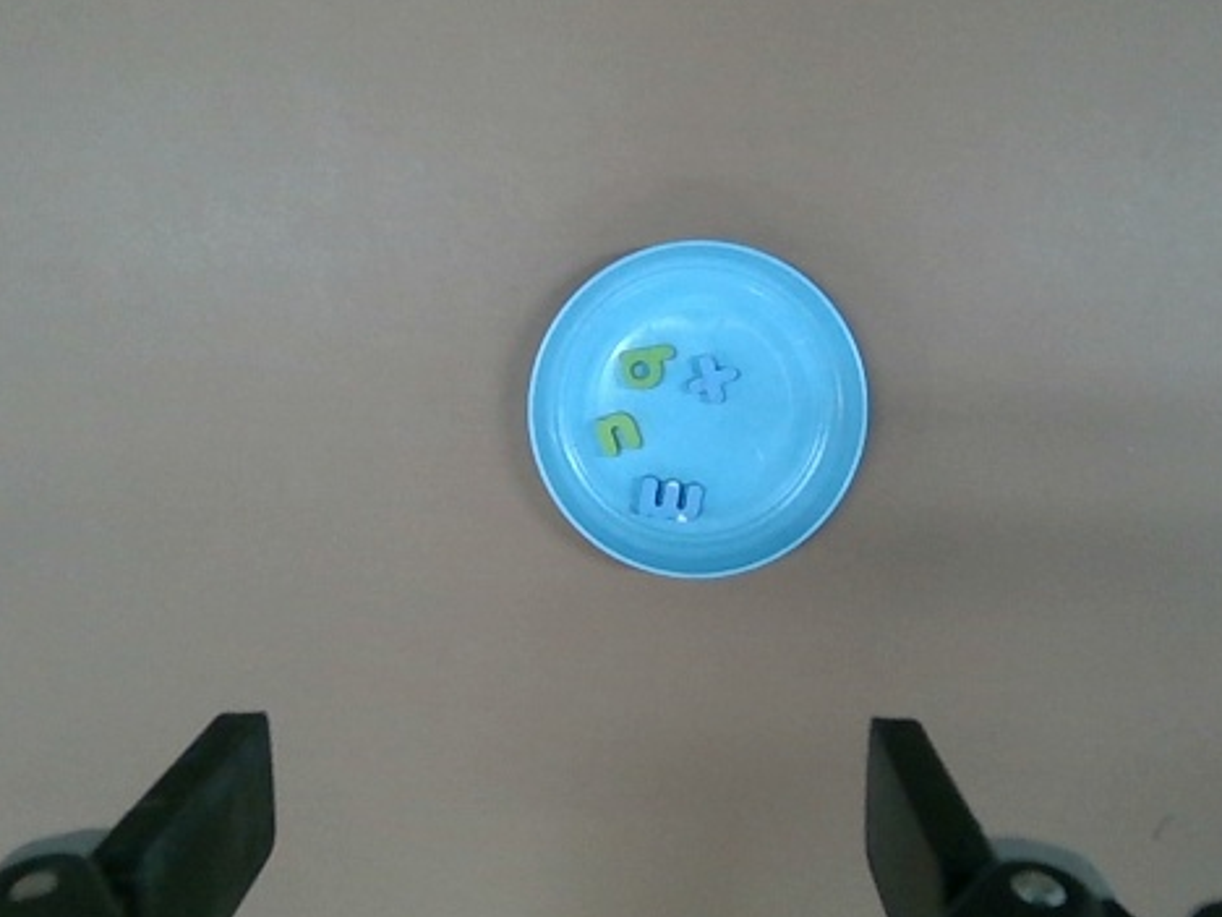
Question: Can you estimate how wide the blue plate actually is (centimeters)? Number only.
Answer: 19.9

